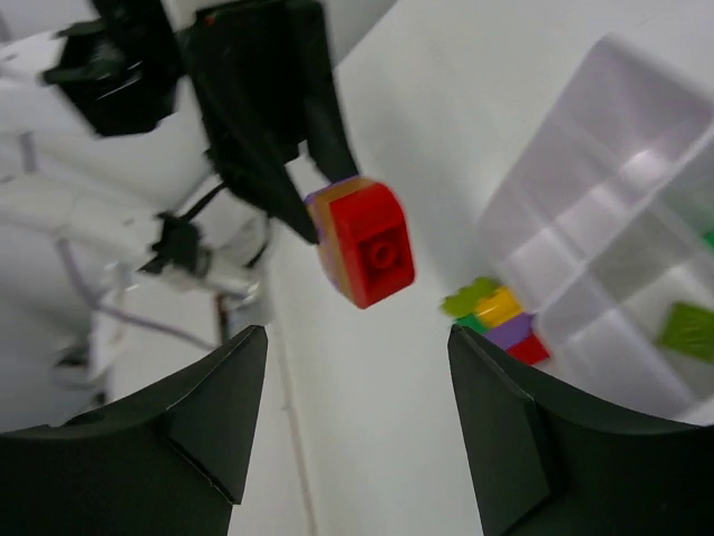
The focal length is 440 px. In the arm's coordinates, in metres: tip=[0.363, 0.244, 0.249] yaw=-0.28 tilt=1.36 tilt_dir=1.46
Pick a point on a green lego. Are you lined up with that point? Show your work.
Green lego: at (687, 334)
Spot straight below the gripper: (570, 413)
Error right in the image: about 0.088 m
Error up in the image: about 0.039 m
Image right, in the arm's axes = (cos(yaw), sin(yaw)) = (cos(-0.28), sin(-0.28)) = (0.961, -0.276)
Image up, in the arm's axes = (-sin(yaw), cos(yaw)) = (0.276, 0.961)
Move = error right * image right + error up * image up = 0.088 * (0.961, -0.276) + 0.039 * (0.276, 0.961) = (0.095, 0.013) m
New position = tip + move = (0.363, 0.244) + (0.095, 0.013) = (0.458, 0.257) m
Distance to move = sqrt(0.095^2 + 0.013^2) = 0.096 m
Lined up (within 0.02 m)? 0.096 >= 0.02, so no
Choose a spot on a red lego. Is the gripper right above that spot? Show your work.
Red lego: at (529, 352)
Spot straight below the gripper: (570, 413)
Error right in the image: about -0.014 m
Error up in the image: about 0.045 m
Image right, in the arm's axes = (cos(yaw), sin(yaw)) = (cos(-0.28), sin(-0.28)) = (0.961, -0.276)
Image up, in the arm's axes = (-sin(yaw), cos(yaw)) = (0.276, 0.961)
Move = error right * image right + error up * image up = -0.014 * (0.961, -0.276) + 0.045 * (0.276, 0.961) = (-0.001, 0.047) m
New position = tip + move = (0.363, 0.244) + (-0.001, 0.047) = (0.362, 0.291) m
Distance to move = sqrt((-0.001)^2 + 0.047^2) = 0.047 m
Lined up (within 0.02 m)? 0.047 >= 0.02, so no
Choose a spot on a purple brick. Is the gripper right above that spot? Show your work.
Purple brick: at (517, 329)
Spot straight below the gripper: (570, 413)
Error right in the image: about -0.019 m
Error up in the image: about 0.062 m
Image right, in the arm's axes = (cos(yaw), sin(yaw)) = (cos(-0.28), sin(-0.28)) = (0.961, -0.276)
Image up, in the arm's axes = (-sin(yaw), cos(yaw)) = (0.276, 0.961)
Move = error right * image right + error up * image up = -0.019 * (0.961, -0.276) + 0.062 * (0.276, 0.961) = (-0.001, 0.065) m
New position = tip + move = (0.363, 0.244) + (-0.001, 0.065) = (0.362, 0.309) m
Distance to move = sqrt((-0.001)^2 + 0.065^2) = 0.065 m
Lined up (within 0.02 m)? 0.065 >= 0.02, so no
